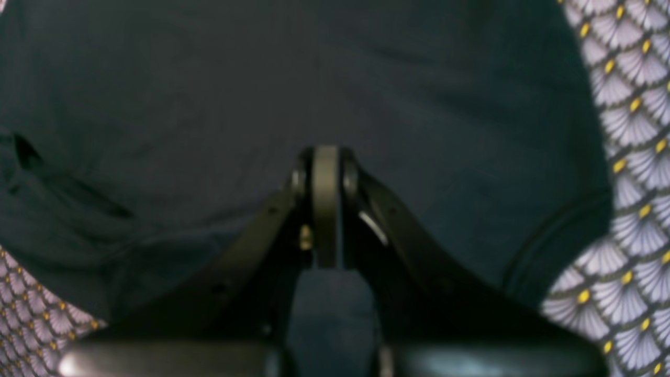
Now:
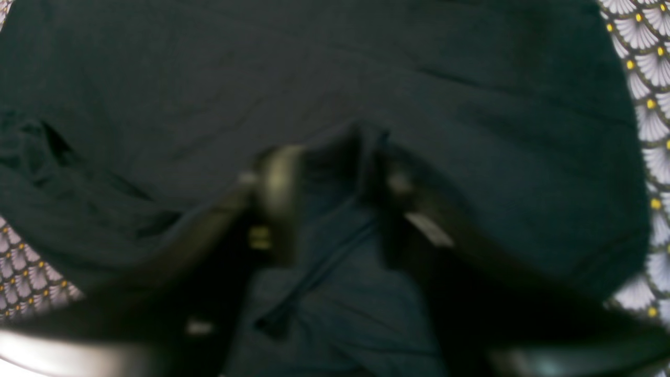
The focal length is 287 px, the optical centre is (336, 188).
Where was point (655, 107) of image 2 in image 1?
[614, 70]
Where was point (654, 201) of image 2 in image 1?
[617, 164]
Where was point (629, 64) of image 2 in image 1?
[584, 27]
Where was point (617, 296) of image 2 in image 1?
[584, 265]
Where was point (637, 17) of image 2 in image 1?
out of view
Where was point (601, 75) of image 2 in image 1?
[552, 42]
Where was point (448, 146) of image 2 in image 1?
[404, 126]
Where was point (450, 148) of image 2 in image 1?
[407, 128]
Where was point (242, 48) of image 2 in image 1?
[199, 46]
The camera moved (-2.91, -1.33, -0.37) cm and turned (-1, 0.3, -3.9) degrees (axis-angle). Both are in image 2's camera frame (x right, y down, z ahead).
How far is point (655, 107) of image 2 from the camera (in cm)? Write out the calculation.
In image 1: (614, 70)
Lens distortion: too large to triangulate
Estimated depth: about 17.4 cm
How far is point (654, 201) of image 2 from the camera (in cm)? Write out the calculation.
In image 1: (617, 164)
Lens distortion: too large to triangulate
Estimated depth: about 16.9 cm
